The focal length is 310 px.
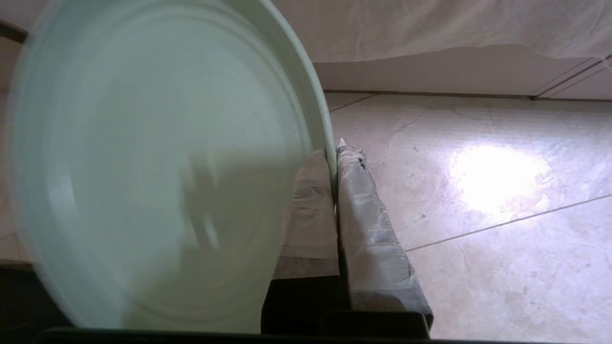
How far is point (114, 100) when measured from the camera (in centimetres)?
17.2

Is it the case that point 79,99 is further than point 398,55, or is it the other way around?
point 398,55

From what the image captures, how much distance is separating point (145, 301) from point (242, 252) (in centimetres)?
6.8

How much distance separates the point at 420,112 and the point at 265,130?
53.8cm

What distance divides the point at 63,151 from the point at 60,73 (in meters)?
0.04

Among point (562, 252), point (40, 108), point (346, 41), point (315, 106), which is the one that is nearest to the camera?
point (315, 106)

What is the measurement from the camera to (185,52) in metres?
0.16

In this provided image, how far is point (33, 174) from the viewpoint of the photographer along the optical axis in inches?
6.76

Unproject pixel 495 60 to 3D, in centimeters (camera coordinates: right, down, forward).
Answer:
(23.9, -14.3, 39.0)

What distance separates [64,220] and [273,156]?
13.2 centimetres

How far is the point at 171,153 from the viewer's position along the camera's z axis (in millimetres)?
173

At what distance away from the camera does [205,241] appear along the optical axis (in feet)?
0.58

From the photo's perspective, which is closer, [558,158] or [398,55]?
[398,55]

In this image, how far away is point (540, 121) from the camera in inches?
22.32

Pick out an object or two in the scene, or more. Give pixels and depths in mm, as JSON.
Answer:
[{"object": "tiled floor", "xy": [502, 214], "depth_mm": 578}, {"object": "plate", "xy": [158, 167], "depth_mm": 177}]

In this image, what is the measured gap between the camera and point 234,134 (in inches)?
6.39

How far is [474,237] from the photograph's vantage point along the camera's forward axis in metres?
0.59

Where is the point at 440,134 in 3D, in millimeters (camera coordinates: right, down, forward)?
(263, -78, 613)
